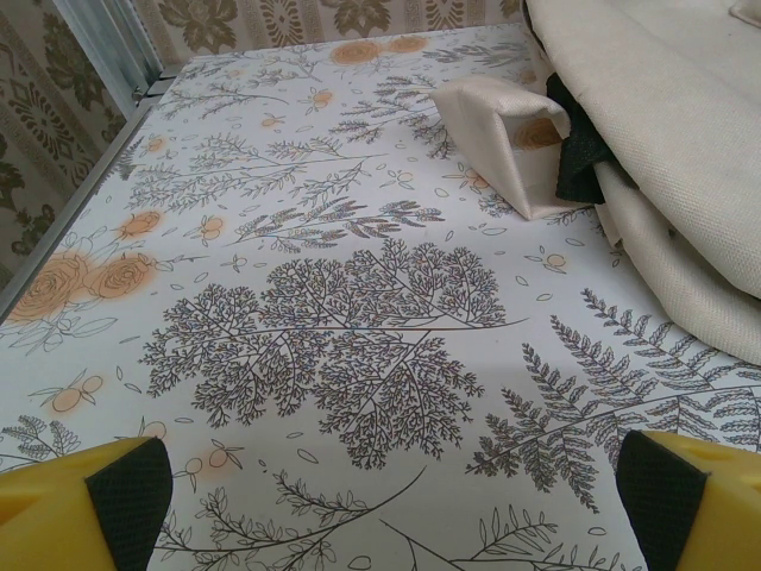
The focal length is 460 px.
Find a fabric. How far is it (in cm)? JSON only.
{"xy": [501, 137], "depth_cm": 19.0}
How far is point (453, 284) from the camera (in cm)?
20.3
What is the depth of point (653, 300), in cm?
18.4
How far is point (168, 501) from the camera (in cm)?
9.4
